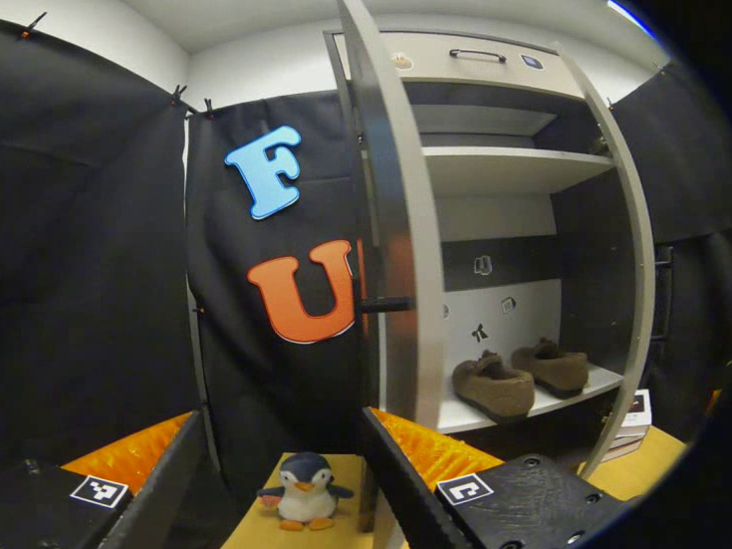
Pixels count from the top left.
Prompt: By how much does the camera's distance to the penguin toy at 304,502 exceed its distance to the point at 465,481, in mm? Roughly is fine. Tell me briefly.
Response: By about 419 millimetres.

Prompt: How far from the penguin toy at 304,502 is the point at 113,408, in mm? Roughly is fine. Tell me briefly.
Response: Around 536 millimetres.

Prompt: Distance, the point at 492,152 to the point at 560,291, in mm? Roughly is fine. Answer in a sentence.
Response: I get 459 millimetres.

Prompt: Tell me how far into the scene the point at 492,152 sits, measured from the camera. Give it in mm. Roughly is fine. Tell me briefly.
Response: Roughly 433 millimetres from the viewpoint.

Prompt: How far away from the viewer does the point at 113,408 sit, in mm? Roughly is fine. Answer in a sentence.
Response: It's roughly 539 millimetres from the lens.

